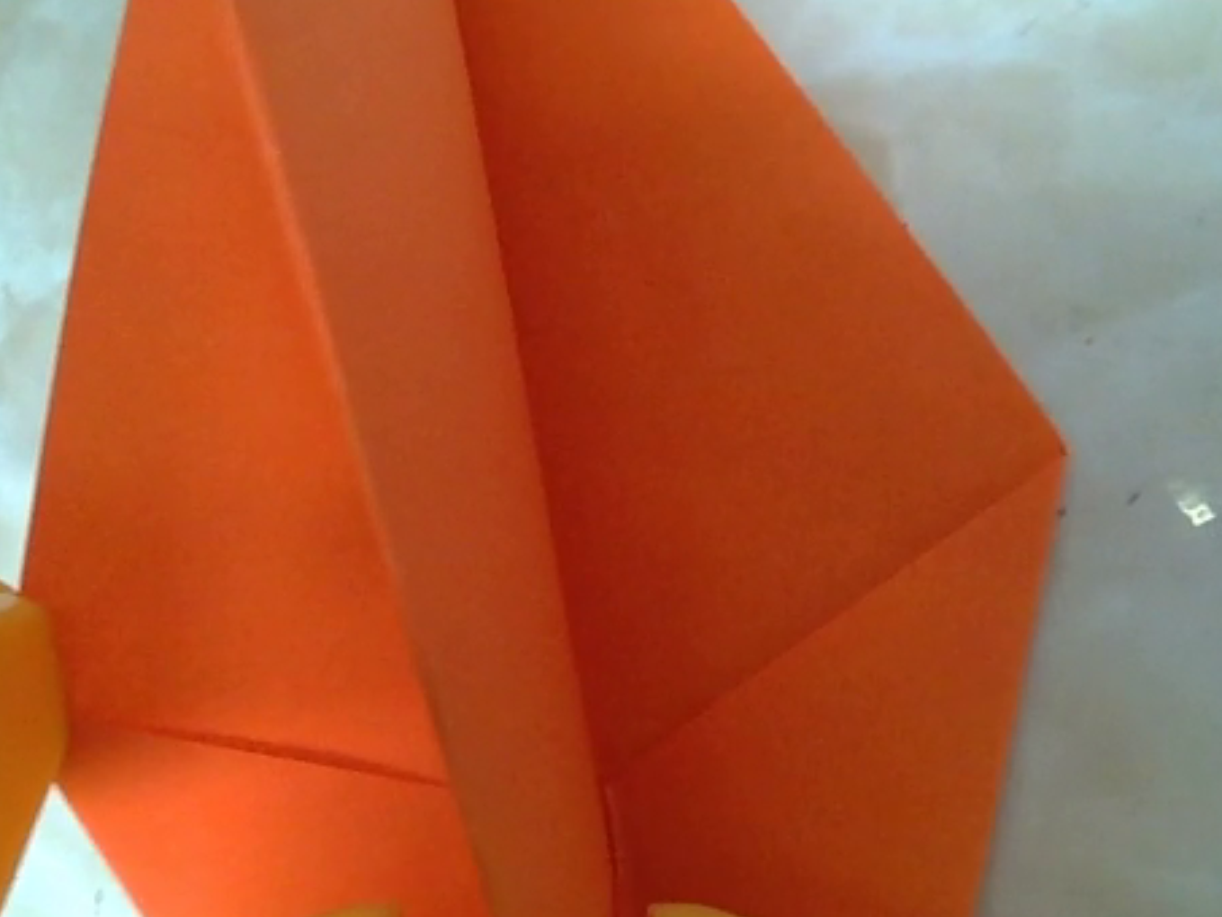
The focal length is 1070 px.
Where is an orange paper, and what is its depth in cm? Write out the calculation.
Location: (548, 500)
Endpoints: (45, 462), (1029, 626)
Apparent span = sqrt((1029 - 45)^2 + (626 - 462)^2) = 998 px
Physical span ≈ 9.1 cm
Distance = focal length * physical span / apparent span = 1070 * 9.1 / 998 = 9.8 cm
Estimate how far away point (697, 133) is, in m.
0.09
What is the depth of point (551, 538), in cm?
10.0
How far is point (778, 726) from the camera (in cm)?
9.2
